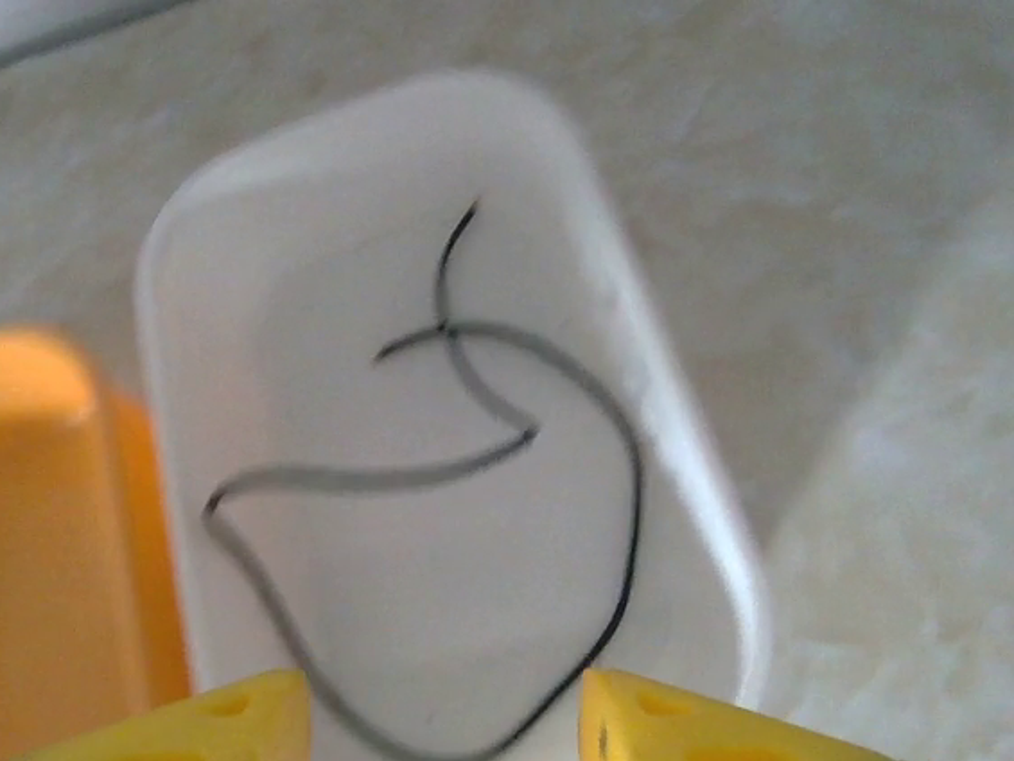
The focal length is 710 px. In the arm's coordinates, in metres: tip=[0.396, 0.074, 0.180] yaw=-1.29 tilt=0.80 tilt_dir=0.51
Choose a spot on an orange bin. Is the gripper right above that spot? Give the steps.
Orange bin: pixel (22, 629)
Going straight down, the gripper lands at: (549, 683)
Error right in the picture ≈ -0.217 m
Error up in the picture ≈ 0.022 m
Picture right, in the arm's axes = (cos(yaw), sin(yaw)) = (cos(-1.29), sin(-1.29)) = (0.277, -0.961)
Picture up, in the arm's axes = (-sin(yaw), cos(yaw)) = (0.961, 0.277)
Move = error right * picture right + error up * picture up = -0.217 * (0.277, -0.961) + 0.022 * (0.961, 0.277) = (-0.039, 0.215) m
Target = tip + move = (0.396, 0.074) + (-0.039, 0.215) = (0.357, 0.289) m
Length of the move = sqrt((-0.039)^2 + 0.215^2) = 0.219 m
Lined up (within 0.02 m)? 0.219 >= 0.02, so no
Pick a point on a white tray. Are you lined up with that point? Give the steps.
White tray: pixel (445, 602)
Going straight down, the gripper lands at: (549, 683)
Error right in the picture ≈ -0.036 m
Error up in the picture ≈ 0.029 m
Picture right, in the arm's axes = (cos(yaw), sin(yaw)) = (cos(-1.29), sin(-1.29)) = (0.277, -0.961)
Picture up, in the arm's axes = (-sin(yaw), cos(yaw)) = (0.961, 0.277)
Move = error right * picture right + error up * picture up = -0.036 * (0.277, -0.961) + 0.029 * (0.961, 0.277) = (0.018, 0.043) m
Target = tip + move = (0.396, 0.074) + (0.018, 0.043) = (0.414, 0.117) m
Length of the move = sqrt(0.018^2 + 0.043^2) = 0.047 m
Lined up (within 0.02 m)? 0.047 >= 0.02, so no
